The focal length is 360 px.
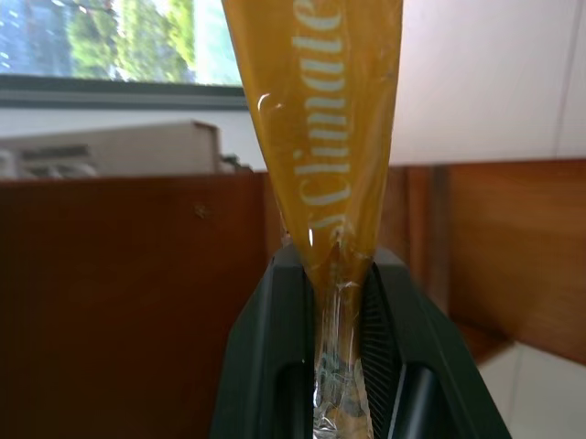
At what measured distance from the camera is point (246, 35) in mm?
67

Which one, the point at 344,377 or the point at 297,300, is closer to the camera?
the point at 297,300

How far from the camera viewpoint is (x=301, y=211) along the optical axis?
2.88 inches

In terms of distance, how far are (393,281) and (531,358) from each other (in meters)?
0.336

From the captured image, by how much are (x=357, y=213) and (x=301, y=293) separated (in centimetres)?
1.9

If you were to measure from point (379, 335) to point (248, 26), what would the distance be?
2.49 inches

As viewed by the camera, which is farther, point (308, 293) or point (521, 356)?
point (521, 356)

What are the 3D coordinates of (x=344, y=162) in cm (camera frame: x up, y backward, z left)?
(1.1, -7.1, -1.0)

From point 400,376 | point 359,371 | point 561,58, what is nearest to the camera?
point 400,376

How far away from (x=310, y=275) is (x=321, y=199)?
16 millimetres

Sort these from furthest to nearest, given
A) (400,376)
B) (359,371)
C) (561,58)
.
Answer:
(561,58), (359,371), (400,376)

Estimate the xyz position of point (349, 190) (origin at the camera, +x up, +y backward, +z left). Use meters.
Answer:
(0.006, -0.072, -0.011)

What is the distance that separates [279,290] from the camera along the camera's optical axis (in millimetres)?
69

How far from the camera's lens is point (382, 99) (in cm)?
7.0

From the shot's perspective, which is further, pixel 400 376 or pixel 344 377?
pixel 344 377

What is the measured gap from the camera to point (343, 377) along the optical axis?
0.088m

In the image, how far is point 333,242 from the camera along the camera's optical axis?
7.4 centimetres

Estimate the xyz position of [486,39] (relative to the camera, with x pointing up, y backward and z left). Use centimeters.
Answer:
(16.1, -31.6, -17.1)

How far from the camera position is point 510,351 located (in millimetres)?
337

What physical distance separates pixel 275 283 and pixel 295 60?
0.137 feet

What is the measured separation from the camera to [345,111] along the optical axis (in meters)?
0.069

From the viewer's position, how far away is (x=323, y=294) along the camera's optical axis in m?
0.077
